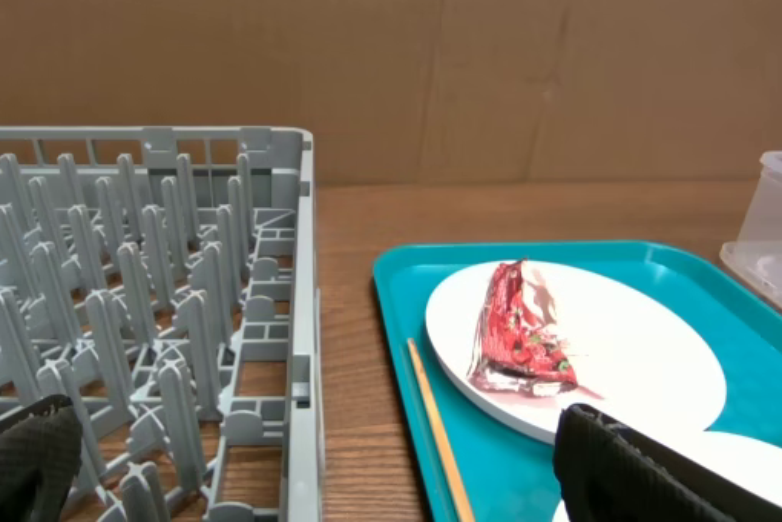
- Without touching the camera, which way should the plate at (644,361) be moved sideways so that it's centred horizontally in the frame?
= left
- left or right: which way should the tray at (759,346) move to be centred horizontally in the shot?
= left
